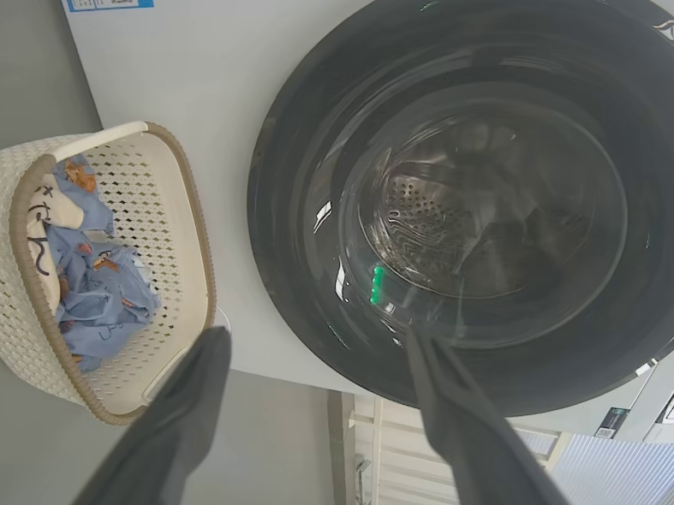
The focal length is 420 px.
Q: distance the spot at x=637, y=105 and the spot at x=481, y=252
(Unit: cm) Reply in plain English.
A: Straight-line distance, the spot at x=637, y=105 to the spot at x=481, y=252: 22 centimeters.
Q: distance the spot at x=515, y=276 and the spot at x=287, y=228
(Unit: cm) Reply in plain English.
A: Straight-line distance, the spot at x=515, y=276 to the spot at x=287, y=228: 27 centimeters.
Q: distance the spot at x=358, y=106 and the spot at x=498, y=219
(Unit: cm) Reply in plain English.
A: Straight-line distance, the spot at x=358, y=106 to the spot at x=498, y=219: 22 centimeters.
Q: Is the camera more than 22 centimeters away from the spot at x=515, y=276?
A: Yes
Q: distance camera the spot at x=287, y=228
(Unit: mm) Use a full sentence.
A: From the lens, the spot at x=287, y=228 is about 466 millimeters away.
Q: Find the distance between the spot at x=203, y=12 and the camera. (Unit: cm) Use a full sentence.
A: The depth of the spot at x=203, y=12 is 40 centimeters.
